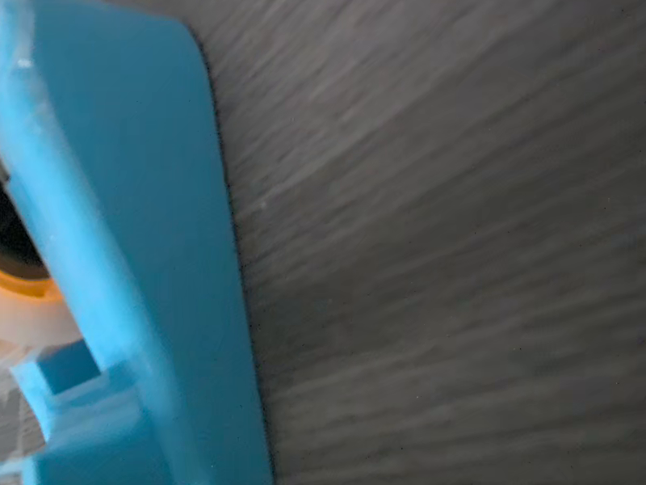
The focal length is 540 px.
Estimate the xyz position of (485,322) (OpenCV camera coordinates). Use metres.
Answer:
(0.020, 0.010, 0.079)

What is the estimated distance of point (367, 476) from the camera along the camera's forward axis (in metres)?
0.086

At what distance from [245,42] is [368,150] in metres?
0.037

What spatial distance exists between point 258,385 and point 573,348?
50 mm

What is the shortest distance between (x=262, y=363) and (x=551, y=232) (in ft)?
0.161

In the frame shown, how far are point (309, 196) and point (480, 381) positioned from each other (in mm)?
38

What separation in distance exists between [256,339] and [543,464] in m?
0.048

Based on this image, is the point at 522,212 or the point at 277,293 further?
the point at 277,293

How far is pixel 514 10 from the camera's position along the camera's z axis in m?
0.082

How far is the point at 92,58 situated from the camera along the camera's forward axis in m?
0.095

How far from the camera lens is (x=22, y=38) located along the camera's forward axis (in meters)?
0.088

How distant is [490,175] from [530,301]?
0.016 m

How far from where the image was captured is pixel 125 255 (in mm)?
87

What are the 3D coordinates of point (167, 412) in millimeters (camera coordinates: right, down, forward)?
(-26, 26, 86)

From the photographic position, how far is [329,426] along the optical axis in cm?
9.1

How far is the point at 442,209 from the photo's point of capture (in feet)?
0.277

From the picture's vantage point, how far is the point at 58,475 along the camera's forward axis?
0.235 ft

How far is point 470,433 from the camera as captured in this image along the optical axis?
0.258ft

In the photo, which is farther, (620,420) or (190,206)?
(190,206)

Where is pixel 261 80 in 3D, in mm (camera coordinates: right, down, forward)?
(-13, -28, 108)
